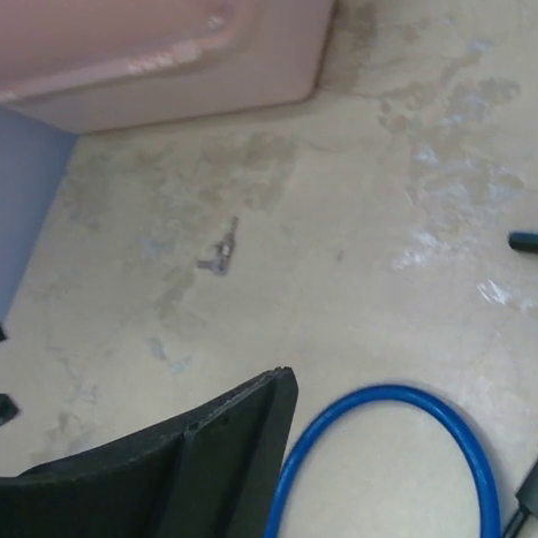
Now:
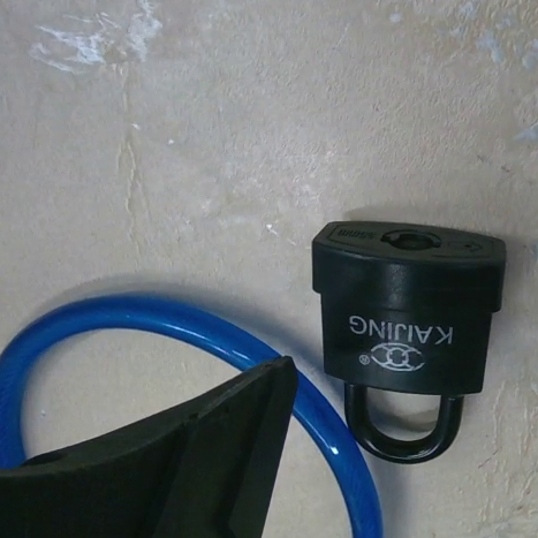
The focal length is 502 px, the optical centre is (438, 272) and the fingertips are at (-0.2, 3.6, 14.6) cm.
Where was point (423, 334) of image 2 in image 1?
out of view
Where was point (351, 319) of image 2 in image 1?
out of view
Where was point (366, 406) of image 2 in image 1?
[523, 526]
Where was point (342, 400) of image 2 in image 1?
[511, 513]
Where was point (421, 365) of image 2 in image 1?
out of view
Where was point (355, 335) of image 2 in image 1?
out of view
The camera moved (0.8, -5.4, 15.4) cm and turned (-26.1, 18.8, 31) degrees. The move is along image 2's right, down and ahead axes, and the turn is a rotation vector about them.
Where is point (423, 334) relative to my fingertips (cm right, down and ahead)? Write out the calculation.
Match in image 1: out of view, so can't triangulate
Depth by eye ~ 14.8 cm
Right of the camera = (x - centre x) * depth / focal length = (423 - 438) * 14.8 / 502 = -0.4 cm
Down from the camera = (y - centre y) * depth / focal length = (334 - 272) * 14.8 / 502 = 1.8 cm
Offset = (right, down, depth) - fingertips = (-0.4, 1.8, 14.8) - (-0.2, 3.6, 14.6) = (-0.2, -1.8, 0.2) cm
Between the fingers? maybe
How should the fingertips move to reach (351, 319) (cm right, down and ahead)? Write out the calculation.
Match in image 1: out of view, so can't triangulate
Depth by eye ~ 15.0 cm
Right of the camera = (x - centre x) * depth / focal length = (351 - 438) * 15.0 / 502 = -2.6 cm
Down from the camera = (y - centre y) * depth / focal length = (319 - 272) * 15.0 / 502 = 1.4 cm
Offset = (right, down, depth) - fingertips = (-2.6, 1.4, 15.0) - (-0.2, 3.6, 14.6) = (-2.4, -2.2, 0.4) cm
Between the fingers? no
